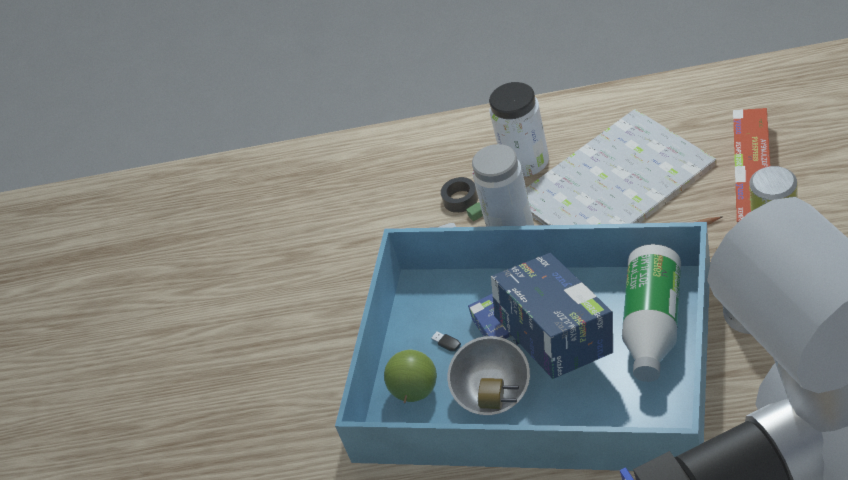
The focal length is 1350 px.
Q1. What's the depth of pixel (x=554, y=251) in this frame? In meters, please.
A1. 1.67 meters or so.

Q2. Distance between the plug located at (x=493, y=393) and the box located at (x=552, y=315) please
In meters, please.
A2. Close to 0.12 meters.

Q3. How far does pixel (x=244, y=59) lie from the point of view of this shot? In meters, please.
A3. About 3.43 meters from the camera.

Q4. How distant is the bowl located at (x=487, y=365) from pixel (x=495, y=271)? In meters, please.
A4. ~0.16 meters

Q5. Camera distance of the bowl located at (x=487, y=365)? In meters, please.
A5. It's roughly 1.59 meters from the lens.

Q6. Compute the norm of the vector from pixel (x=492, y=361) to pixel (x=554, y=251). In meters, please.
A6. It's about 0.17 meters.

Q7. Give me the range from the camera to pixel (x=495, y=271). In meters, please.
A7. About 1.71 meters.

